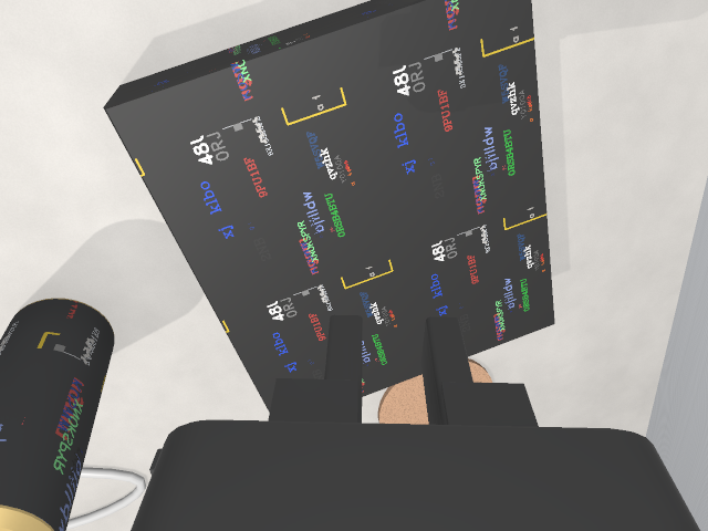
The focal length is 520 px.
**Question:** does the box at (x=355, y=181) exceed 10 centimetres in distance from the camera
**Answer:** Yes

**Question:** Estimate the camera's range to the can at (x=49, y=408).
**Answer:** 21.7 centimetres

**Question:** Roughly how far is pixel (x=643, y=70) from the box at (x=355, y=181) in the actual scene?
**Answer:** 18.6 centimetres

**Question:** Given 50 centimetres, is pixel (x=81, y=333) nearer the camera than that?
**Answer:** Yes

